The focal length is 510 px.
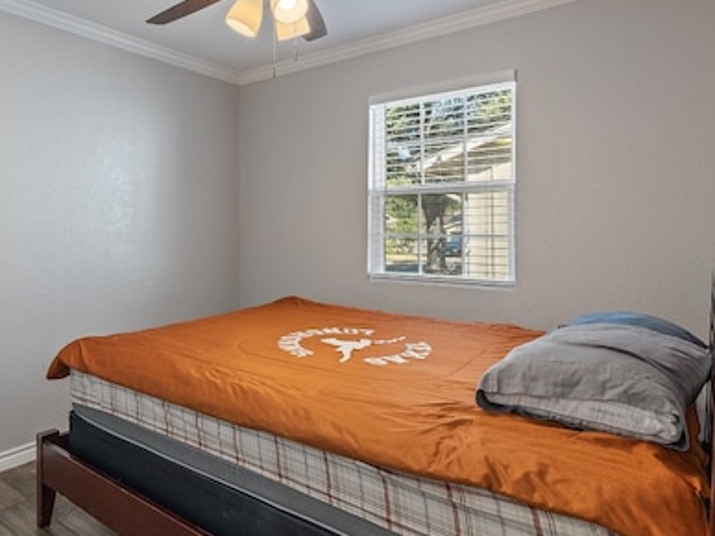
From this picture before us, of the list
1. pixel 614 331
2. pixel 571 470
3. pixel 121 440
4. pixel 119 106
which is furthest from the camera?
pixel 119 106

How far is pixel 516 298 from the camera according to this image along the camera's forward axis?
294 centimetres

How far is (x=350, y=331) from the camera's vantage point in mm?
2440

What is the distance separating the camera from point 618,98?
263cm

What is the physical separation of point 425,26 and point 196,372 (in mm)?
2429

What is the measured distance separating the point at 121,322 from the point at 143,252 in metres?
0.48

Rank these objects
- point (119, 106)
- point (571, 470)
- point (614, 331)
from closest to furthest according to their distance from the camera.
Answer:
1. point (571, 470)
2. point (614, 331)
3. point (119, 106)

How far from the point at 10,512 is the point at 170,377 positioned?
3.95 feet

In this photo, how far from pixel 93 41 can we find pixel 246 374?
2.38 m

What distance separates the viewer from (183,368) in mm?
1679

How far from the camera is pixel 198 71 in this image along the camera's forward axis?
3.52m

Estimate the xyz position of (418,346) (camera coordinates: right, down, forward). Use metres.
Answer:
(0.23, 0.32, 2.19)

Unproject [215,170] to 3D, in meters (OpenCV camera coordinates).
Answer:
(-1.09, -0.74, 3.73)

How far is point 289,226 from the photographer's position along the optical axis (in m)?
3.69

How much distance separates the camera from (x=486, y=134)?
3005 millimetres

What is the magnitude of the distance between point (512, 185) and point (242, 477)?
83.3 inches

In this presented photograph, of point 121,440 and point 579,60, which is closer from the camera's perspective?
point 121,440

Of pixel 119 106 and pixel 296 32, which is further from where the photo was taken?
pixel 119 106

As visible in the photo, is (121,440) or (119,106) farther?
(119,106)

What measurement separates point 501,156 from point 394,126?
27.6 inches

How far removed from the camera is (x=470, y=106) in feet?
9.97

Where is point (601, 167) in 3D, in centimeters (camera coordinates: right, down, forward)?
(116, -50, 269)

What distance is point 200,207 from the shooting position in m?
3.63
